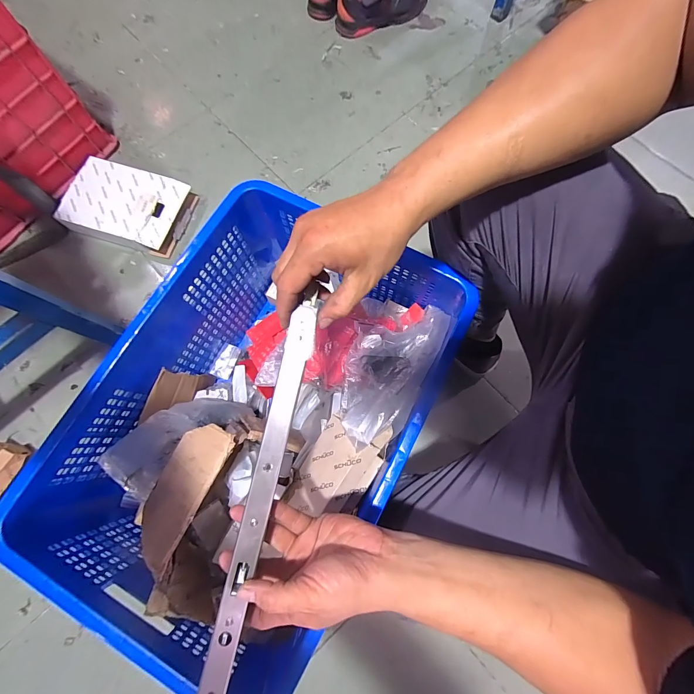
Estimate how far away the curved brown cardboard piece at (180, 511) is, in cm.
44.5
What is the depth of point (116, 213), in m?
0.833
